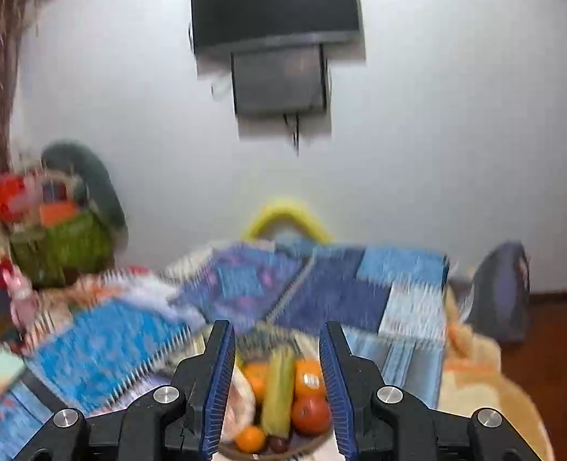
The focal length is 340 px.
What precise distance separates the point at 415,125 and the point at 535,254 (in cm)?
93.0

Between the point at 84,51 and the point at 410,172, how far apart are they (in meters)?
1.823

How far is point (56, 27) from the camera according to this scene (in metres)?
1.419

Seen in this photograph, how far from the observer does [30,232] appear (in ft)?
4.339

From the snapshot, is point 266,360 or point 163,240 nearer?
point 266,360

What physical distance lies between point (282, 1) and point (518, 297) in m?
1.619

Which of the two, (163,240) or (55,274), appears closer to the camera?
(55,274)

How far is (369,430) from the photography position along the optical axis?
0.218 ft

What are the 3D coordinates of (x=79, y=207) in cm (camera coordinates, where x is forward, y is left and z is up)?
(152.9, 106.3, 13.2)

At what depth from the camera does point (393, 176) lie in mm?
1417

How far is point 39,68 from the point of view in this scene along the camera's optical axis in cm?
151.9

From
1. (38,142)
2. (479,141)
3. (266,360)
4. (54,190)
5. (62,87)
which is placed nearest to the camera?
(266,360)

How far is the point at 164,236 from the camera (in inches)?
67.52

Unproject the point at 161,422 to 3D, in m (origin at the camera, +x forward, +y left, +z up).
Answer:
(0.064, 0.028, -0.043)

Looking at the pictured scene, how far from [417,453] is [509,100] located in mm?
1637

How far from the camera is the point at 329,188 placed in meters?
1.489

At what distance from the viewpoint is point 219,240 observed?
1.665 metres

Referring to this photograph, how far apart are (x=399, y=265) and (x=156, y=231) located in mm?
1376

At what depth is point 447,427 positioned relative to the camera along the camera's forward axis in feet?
0.209

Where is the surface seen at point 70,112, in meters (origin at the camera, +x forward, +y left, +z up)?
(1.580, 1.217, 0.702)

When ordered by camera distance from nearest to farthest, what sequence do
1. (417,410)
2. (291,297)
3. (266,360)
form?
(417,410) < (266,360) < (291,297)

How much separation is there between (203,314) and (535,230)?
1607mm
